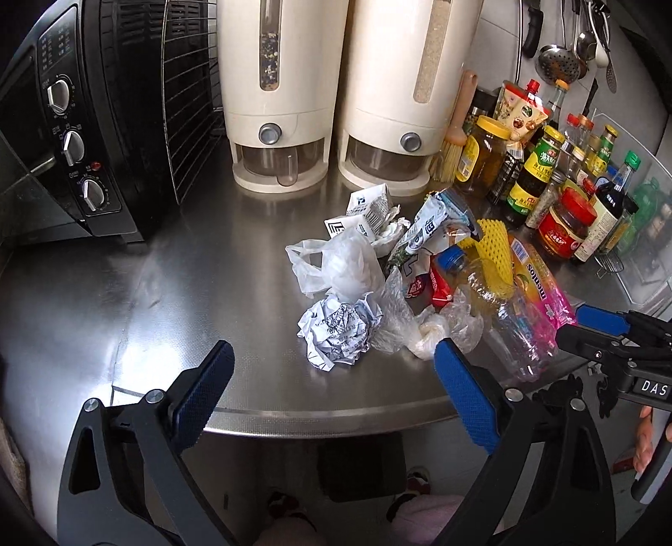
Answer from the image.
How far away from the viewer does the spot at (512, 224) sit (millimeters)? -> About 361 mm from the camera.
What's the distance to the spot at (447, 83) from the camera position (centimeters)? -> That's 22.5 cm.
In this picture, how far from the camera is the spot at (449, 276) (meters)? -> Around 0.243 m.
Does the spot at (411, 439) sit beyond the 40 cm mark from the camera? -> Yes.
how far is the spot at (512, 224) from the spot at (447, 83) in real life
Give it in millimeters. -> The distance is about 258 mm.
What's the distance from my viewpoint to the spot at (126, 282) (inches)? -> It's about 8.9 in away.
